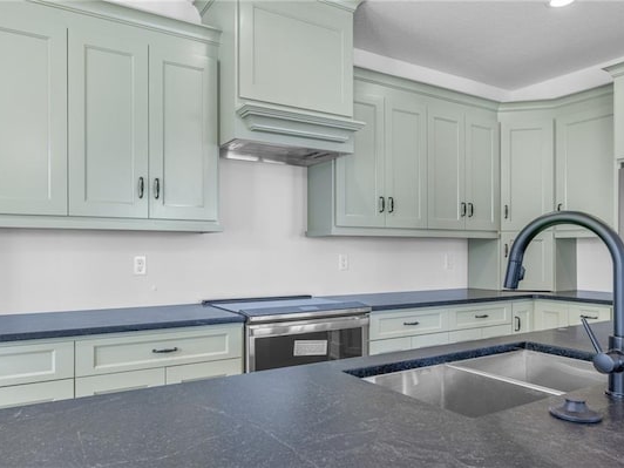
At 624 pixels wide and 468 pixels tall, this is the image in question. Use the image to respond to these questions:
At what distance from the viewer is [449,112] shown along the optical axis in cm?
373

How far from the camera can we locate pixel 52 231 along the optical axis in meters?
2.54

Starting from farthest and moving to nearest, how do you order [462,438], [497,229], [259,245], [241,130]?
[497,229], [259,245], [241,130], [462,438]

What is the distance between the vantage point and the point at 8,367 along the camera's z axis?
1.90 m

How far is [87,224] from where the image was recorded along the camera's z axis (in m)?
2.34

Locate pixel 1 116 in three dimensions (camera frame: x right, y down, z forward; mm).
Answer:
(-1368, -517, 2161)

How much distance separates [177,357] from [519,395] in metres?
1.49

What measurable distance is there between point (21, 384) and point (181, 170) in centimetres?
122

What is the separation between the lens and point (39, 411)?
91 cm

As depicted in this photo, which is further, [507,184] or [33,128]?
[507,184]

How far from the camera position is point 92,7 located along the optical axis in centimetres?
235

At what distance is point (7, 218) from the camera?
85.0 inches

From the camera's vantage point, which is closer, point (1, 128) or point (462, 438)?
point (462, 438)

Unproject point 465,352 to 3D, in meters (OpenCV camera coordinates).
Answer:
(0.44, 0.34, 1.42)

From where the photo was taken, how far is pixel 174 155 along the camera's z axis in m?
2.56

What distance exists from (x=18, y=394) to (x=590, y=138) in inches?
155

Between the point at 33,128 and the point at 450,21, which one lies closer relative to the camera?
the point at 33,128

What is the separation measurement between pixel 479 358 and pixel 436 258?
2.72m

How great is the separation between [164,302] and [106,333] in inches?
29.4

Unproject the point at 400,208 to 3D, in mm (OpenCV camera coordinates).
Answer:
(624, -182, 3481)

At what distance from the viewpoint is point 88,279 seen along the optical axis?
8.60 feet

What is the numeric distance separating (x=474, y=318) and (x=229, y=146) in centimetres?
204

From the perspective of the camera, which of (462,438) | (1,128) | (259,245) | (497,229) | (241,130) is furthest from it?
(497,229)
